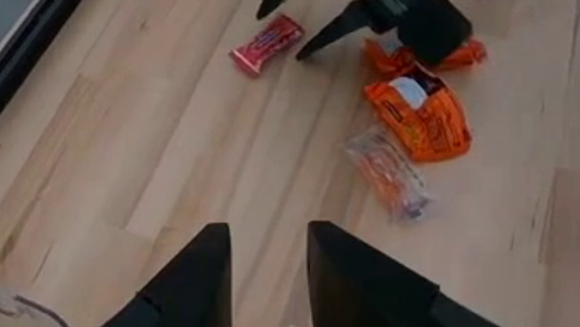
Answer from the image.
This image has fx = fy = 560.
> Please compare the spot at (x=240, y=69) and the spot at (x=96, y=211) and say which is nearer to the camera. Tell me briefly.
The spot at (x=96, y=211) is closest.
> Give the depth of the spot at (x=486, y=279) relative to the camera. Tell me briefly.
About 357 mm from the camera.
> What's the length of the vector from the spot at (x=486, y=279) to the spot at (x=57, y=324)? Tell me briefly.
Around 263 mm, point to point.
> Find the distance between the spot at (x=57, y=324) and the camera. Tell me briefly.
I'd estimate 323 mm.
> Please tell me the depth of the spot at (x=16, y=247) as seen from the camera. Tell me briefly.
I'd estimate 345 mm.
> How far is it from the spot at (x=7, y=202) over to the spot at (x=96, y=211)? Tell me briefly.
I'd say 64 mm.
